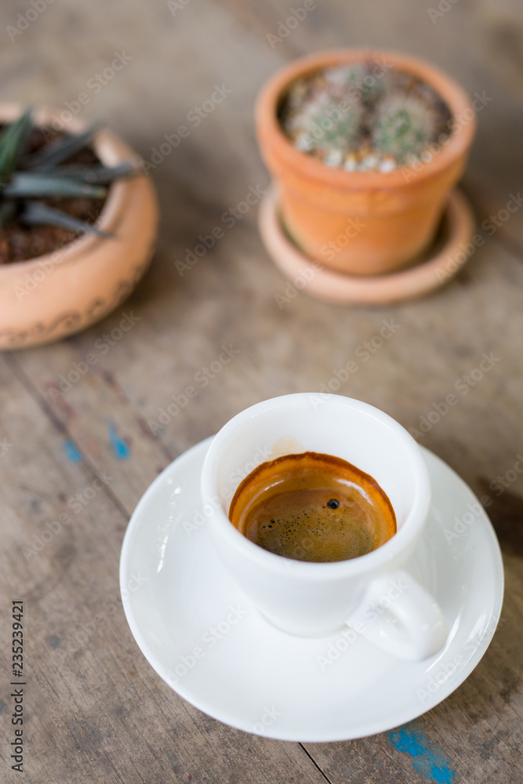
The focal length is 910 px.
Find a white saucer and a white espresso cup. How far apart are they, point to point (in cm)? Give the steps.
White saucer: at (280, 662), depth: about 27.8 cm
White espresso cup: at (340, 581), depth: about 24.7 cm
Gap in the image plane: about 3.5 cm
Depth gap = 27.8 - 24.7 = 3.1 cm
Total distance = sqrt(gap in the image plane^2 + depth gap^2) = sqrt(3.5^2 + 3.1^2) = 4.7 cm
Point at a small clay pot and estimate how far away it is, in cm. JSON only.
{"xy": [362, 197], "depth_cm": 35.6}
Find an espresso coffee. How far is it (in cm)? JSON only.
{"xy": [312, 508], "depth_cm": 29.7}
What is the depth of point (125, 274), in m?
0.369
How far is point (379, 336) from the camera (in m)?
0.382
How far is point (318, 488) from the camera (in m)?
0.299
